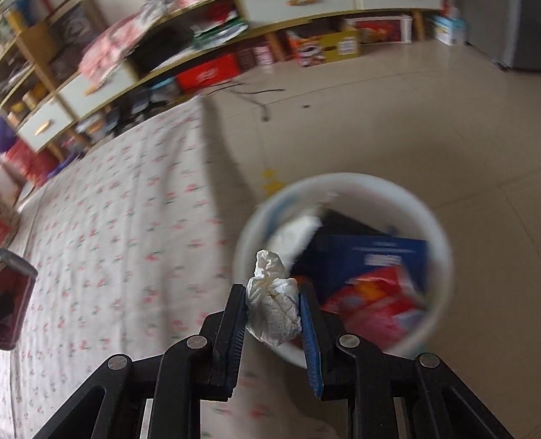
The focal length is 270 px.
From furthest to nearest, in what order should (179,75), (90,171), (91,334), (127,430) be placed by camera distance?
(179,75), (90,171), (91,334), (127,430)

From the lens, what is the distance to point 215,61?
1.030 meters

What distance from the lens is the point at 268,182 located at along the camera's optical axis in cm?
69.5

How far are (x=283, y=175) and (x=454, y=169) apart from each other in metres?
0.466

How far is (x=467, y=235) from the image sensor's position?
1.565ft

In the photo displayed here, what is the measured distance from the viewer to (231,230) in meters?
0.258

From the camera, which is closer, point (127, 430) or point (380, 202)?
point (127, 430)

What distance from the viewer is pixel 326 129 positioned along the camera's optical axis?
0.753 meters

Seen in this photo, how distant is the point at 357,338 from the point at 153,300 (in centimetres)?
20.3

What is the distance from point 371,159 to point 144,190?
1.838 feet

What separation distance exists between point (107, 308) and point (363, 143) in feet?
2.285

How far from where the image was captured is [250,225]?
25.1 cm

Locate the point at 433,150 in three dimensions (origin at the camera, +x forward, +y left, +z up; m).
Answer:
(0.618, -0.449, 0.194)

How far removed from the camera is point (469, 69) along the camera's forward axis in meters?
0.794

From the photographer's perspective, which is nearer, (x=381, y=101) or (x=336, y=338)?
(x=336, y=338)

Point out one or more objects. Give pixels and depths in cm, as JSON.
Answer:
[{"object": "bin", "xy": [439, 239], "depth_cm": 20.1}]

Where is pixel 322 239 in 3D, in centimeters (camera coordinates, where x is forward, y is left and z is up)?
(24.4, -4.8, -1.9)

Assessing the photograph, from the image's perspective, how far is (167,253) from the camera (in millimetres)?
249
